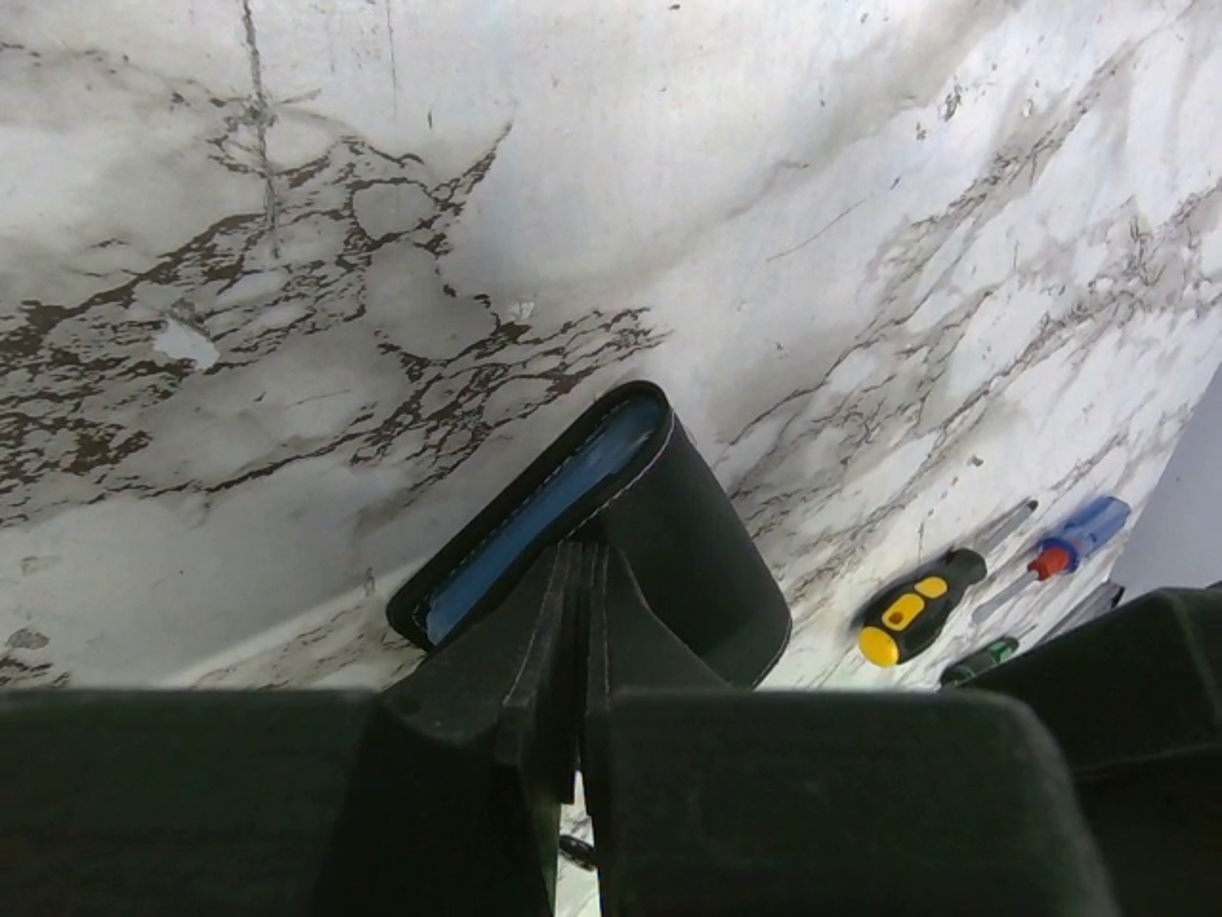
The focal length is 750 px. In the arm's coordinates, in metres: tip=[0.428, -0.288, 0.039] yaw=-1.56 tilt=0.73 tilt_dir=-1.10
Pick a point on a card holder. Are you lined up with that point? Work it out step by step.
Card holder: pixel (650, 518)
Spot straight below the gripper: (527, 515)
Error right in the image ≈ 0.017 m
Error up in the image ≈ 0.003 m
Image right, in the arm's axes = (cos(yaw), sin(yaw)) = (cos(-1.56), sin(-1.56)) = (0.011, -1.000)
Image up, in the arm's axes = (-sin(yaw), cos(yaw)) = (1.000, 0.011)
Move = error right · image right + error up · image up = 0.017 · (0.011, -1.000) + 0.003 · (1.000, 0.011) = (0.003, -0.017) m
Target = tip + move = (0.428, -0.288) + (0.003, -0.017) = (0.431, -0.305) m
Length of the move = √(0.003² + (-0.017)²) = 0.017 m
Lined up (within 0.02 m)? 0.017 < 0.02, so yes
